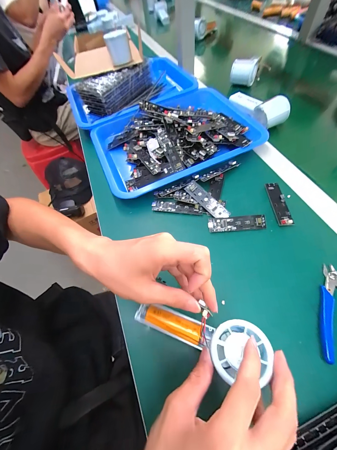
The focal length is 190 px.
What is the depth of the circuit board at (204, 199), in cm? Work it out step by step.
Endpoints: (189, 183), (226, 218)
Physical span: about 9.0 cm
Apparent span = sqrt((226 - 189)^2 + (218 - 183)^2) = 51 px
Depth = focal length * physical span / apparent span = 190 * 9.0 / 51 = 33.5 cm
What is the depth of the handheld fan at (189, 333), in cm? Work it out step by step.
Endpoints: (142, 305), (262, 388)
Physical span: about 16.1 cm
Apparent span = sqrt((262 - 142)^2 + (388 - 305)^2) = 146 px
Depth = focal length * physical span / apparent span = 190 * 16.1 / 146 = 21.0 cm
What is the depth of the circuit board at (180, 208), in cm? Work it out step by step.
Endpoints: (151, 205), (202, 209)
Physical span: about 9.3 cm
Apparent span = sqrt((202 - 151)^2 + (209 - 205)^2) = 51 px
Depth = focal length * physical span / apparent span = 190 * 9.3 / 51 = 34.6 cm
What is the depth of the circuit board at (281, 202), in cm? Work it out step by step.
Endpoints: (271, 183), (286, 226)
Physical span: about 7.9 cm
Apparent span = sqrt((286 - 271)^2 + (226 - 183)^2) = 46 px
Depth = focal length * physical span / apparent span = 190 * 7.9 / 46 = 32.6 cm
